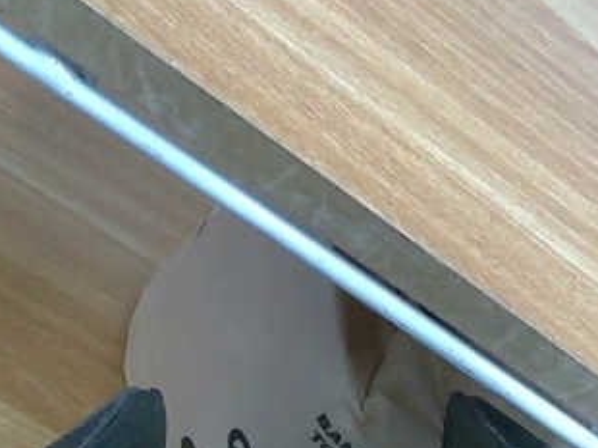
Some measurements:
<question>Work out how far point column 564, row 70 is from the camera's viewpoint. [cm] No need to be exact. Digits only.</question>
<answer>16</answer>
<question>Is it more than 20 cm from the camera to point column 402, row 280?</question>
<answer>nope</answer>
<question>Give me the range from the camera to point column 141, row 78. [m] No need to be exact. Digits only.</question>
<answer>0.10</answer>
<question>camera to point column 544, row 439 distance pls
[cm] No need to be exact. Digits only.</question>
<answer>12</answer>
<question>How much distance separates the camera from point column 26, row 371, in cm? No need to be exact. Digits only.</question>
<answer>24</answer>
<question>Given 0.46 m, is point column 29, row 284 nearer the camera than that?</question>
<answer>yep</answer>
